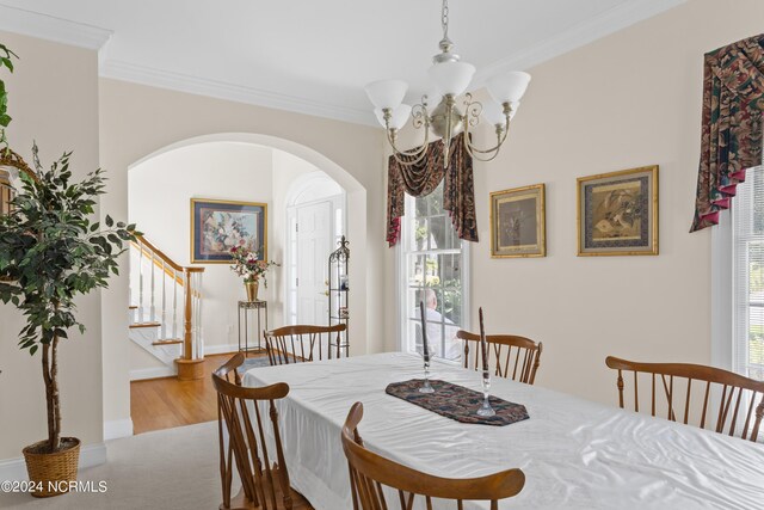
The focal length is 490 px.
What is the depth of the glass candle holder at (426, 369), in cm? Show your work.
Edges: (427, 355), (426, 393)
Physical size ≈ 17.9 cm
Apparent size = sqrt((427 - 426)^2 + (393 - 355)^2) = 38 px
Depth = focal length * physical size / apparent size = 490 * 17.9 / 38 = 230.8 cm
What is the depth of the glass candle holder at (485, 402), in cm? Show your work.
Edges: (482, 371), (488, 417)
Physical size ≈ 18.2 cm
Apparent size = sqrt((488 - 482)^2 + (417 - 371)^2) = 46 px
Depth = focal length * physical size / apparent size = 490 * 18.2 / 46 = 193.9 cm
